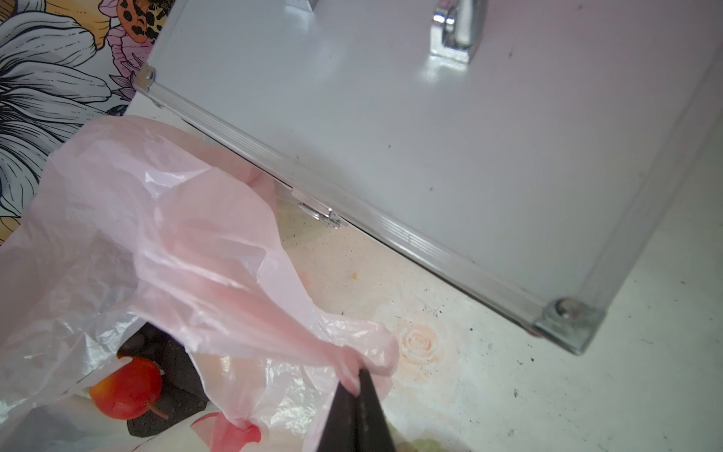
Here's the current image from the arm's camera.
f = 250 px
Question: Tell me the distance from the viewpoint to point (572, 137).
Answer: 89mm

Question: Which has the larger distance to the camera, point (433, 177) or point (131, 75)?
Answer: point (131, 75)

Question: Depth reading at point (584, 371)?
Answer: 205mm

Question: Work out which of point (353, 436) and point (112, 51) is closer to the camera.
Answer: point (353, 436)

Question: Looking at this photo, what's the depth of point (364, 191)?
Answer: 109mm

